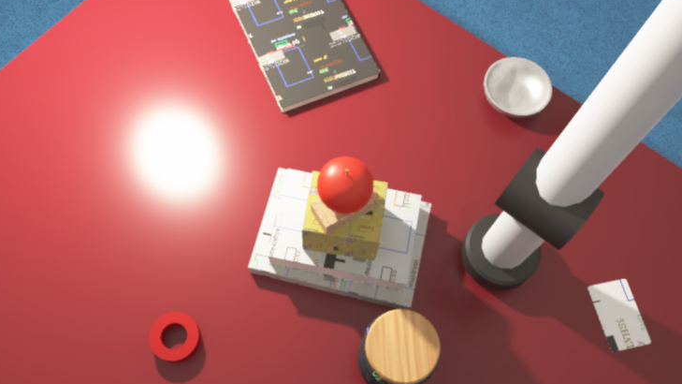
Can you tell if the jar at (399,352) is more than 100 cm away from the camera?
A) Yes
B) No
B
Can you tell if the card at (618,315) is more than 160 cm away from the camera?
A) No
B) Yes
A
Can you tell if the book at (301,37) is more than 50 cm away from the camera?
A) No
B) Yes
B
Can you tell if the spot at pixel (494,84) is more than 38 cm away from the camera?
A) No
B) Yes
B
